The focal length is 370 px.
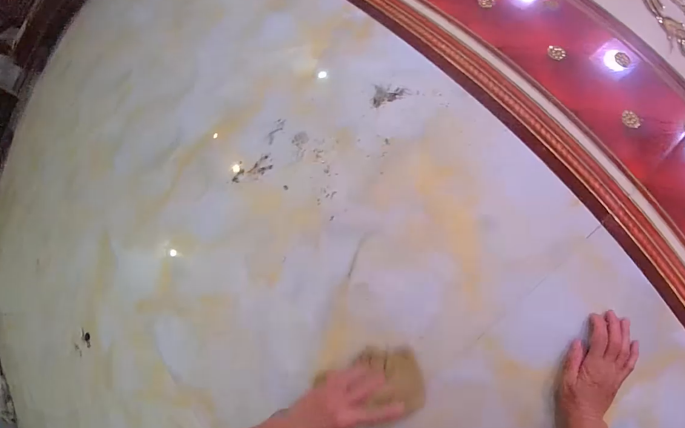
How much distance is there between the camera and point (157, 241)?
75.3cm

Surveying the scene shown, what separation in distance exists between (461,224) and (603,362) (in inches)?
10.79

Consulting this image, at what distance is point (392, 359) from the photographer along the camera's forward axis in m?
0.49

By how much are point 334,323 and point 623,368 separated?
1.432 feet

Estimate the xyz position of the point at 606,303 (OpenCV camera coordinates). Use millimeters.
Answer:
(354, 116, 401)

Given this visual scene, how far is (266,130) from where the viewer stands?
2.226 ft

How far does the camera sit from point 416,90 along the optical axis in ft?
1.85

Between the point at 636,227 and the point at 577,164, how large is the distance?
12.8 cm

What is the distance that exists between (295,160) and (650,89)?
23.69 inches

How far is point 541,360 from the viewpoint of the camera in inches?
16.61

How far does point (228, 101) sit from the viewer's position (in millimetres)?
727

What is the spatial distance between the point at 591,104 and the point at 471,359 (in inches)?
16.76

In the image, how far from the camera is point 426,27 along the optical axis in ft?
1.89

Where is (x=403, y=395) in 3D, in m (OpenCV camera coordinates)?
(0.077, 0.253, 0.471)

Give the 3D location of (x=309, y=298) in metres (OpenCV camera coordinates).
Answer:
(-0.056, 0.133, 0.588)

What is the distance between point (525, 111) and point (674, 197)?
26.5 cm

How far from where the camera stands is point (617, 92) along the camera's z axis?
0.43 m

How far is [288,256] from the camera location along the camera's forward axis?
2.012 ft
